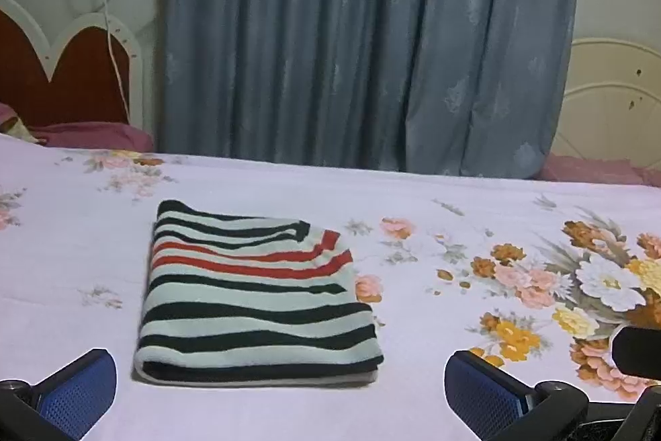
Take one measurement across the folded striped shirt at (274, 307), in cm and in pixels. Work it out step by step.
Physical size ≈ 22.0 cm
Opposite edges: (144, 288), (375, 322)
Size in the image = √((375 - 144)² + (322 - 288)²) = 233 px
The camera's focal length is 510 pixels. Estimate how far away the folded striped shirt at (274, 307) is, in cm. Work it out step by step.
Depth = focal length × physical size / size in the image = 510 × 22.0 / 233 = 48.2 cm
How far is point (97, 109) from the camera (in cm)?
187.9
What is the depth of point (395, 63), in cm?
180.8
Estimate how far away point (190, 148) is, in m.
1.95
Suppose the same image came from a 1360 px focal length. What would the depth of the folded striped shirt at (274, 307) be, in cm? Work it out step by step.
Depth = focal length × physical size / size in the image = 1360 × 22.0 / 233 = 128.4 cm
